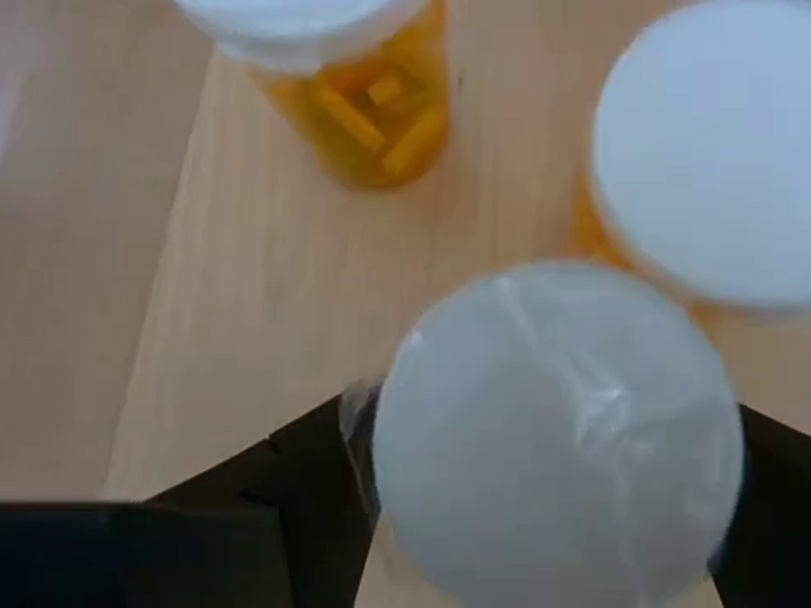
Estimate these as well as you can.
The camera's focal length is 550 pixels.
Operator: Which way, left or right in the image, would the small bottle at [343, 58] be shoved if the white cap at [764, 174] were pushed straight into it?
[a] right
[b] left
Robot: [b] left
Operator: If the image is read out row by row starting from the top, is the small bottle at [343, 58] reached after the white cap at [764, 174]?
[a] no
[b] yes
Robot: [a] no
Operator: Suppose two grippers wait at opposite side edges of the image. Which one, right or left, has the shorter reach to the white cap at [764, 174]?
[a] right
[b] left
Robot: [a] right
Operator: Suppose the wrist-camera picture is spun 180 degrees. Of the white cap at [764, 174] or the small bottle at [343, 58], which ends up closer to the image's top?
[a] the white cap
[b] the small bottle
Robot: [a] the white cap
